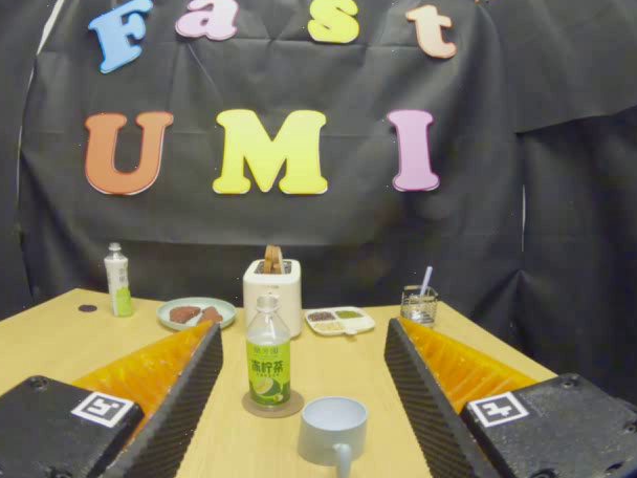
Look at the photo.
**Question:** Need the camera-distance difference: pixel (x=444, y=42) minus the straw at (x=426, y=280).
**Answer:** Roughly 17.7 cm farther from the camera.

**Question:** How far does the camera sit from the round brown coaster at (x=279, y=411)?
**Answer:** I'd estimate 44.1 cm.

**Question:** How far does the divided white dish at (x=339, y=321) sit from the white toaster at (x=272, y=283)?
**Answer:** They're about 21.0 cm apart.

**Question:** Depth estimate for the divided white dish at (x=339, y=321), please.
**Answer:** I'd estimate 79.8 cm.

